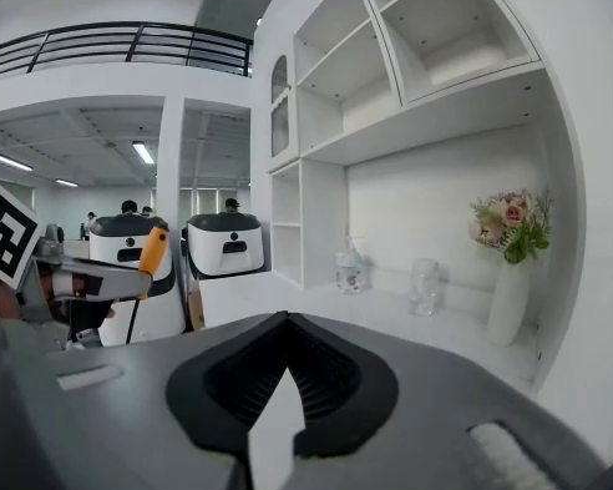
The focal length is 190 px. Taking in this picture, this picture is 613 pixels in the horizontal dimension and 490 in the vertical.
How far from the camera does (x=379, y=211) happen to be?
26.41 inches

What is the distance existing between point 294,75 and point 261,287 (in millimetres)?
868

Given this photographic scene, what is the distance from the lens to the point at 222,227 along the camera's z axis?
1.115m

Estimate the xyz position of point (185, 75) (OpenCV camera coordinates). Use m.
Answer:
(-1.228, -1.723, 1.233)

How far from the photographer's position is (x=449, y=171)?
1.472ft

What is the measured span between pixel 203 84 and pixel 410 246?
7.591 ft

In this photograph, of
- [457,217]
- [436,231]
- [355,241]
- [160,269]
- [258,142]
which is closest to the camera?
[457,217]

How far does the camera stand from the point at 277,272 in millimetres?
914

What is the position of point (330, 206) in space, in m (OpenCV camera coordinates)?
(0.097, -0.152, 0.731)

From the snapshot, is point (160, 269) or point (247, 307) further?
point (160, 269)

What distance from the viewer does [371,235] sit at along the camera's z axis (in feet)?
2.336

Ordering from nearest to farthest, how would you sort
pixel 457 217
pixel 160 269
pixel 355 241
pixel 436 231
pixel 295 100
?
1. pixel 457 217
2. pixel 436 231
3. pixel 295 100
4. pixel 355 241
5. pixel 160 269

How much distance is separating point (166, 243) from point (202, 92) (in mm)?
2146

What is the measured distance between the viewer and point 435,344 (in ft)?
1.147

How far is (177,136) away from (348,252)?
1859 millimetres

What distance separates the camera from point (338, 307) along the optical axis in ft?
1.874

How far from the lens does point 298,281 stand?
76.7 cm

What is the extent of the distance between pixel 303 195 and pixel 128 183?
5.842 meters

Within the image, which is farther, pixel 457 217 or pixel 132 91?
pixel 132 91

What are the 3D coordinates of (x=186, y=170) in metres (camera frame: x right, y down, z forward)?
(-2.820, -1.718, 3.672)

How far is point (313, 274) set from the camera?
0.720m

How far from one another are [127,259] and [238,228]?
70.0 centimetres

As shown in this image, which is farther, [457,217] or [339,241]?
[339,241]
